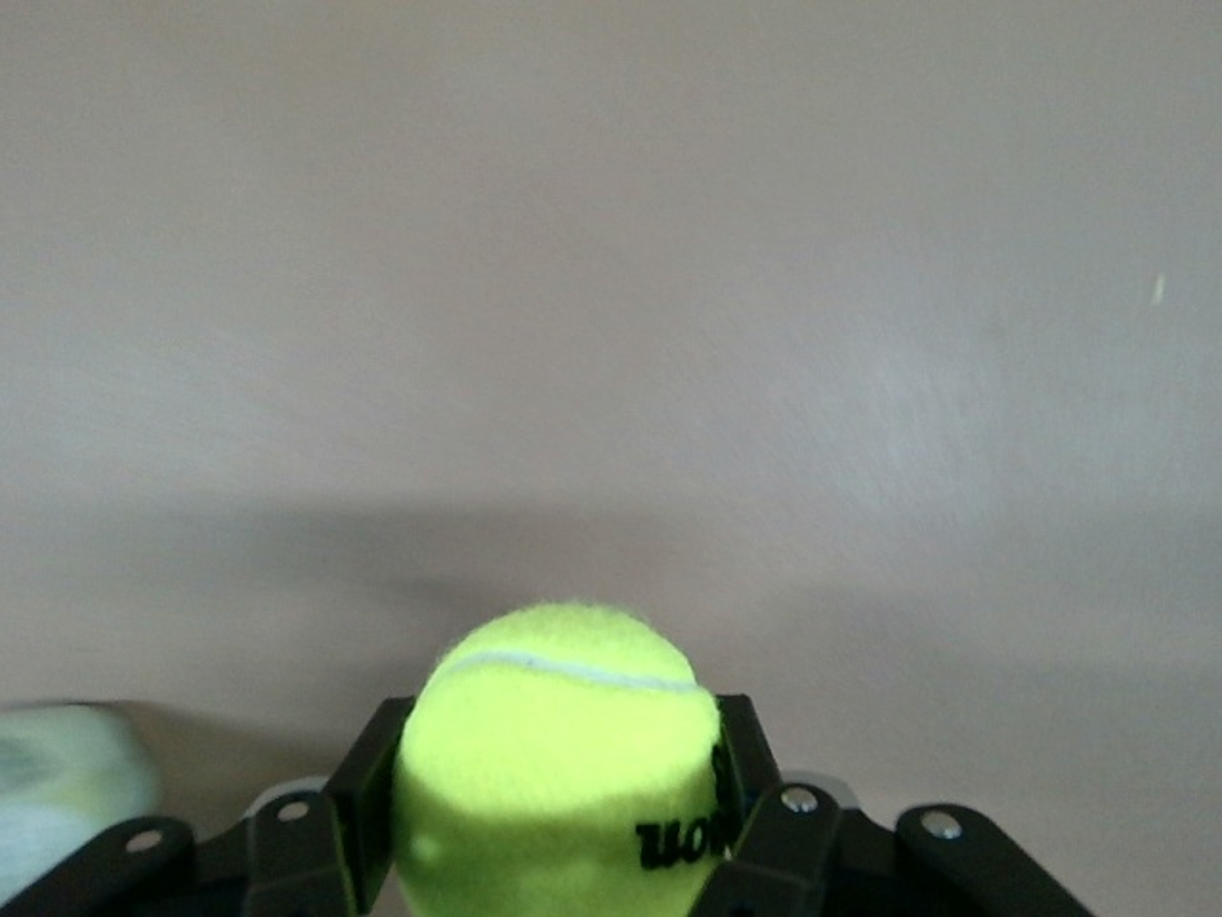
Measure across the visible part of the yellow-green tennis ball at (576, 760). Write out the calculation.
Physical size ≈ 5.6 cm
Opposite edges: (396, 760), (715, 760)
Apparent size = 715 - 396 = 319 px
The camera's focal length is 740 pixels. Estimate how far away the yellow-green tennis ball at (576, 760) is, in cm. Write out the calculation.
Distance = focal length * physical size / apparent size = 740 * 5.6 / 319 = 13.0 cm
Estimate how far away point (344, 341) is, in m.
0.27
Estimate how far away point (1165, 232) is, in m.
0.26
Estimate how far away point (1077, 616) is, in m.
0.25
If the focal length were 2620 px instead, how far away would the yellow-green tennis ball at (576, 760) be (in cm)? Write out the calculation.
Distance = focal length * physical size / apparent size = 2620 * 5.6 / 319 = 46.0 cm
